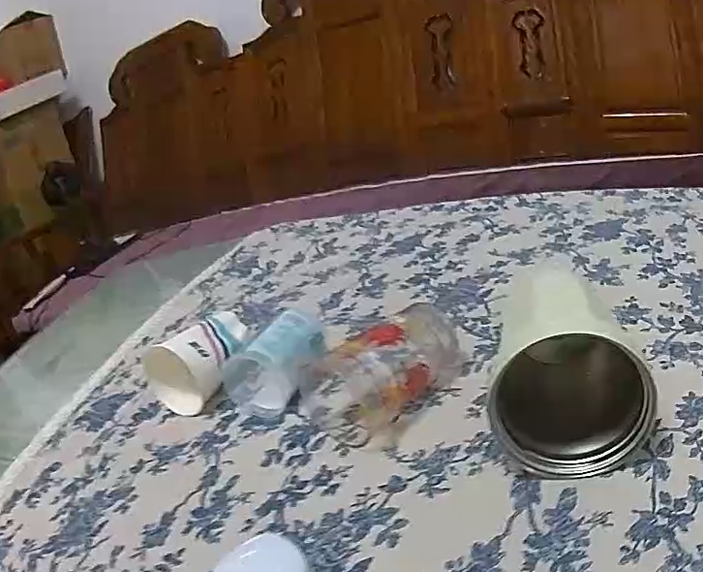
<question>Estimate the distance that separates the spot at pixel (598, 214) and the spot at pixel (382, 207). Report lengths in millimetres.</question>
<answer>approximately 705 millimetres</answer>
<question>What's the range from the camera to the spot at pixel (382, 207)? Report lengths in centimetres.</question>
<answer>approximately 131.7 centimetres</answer>
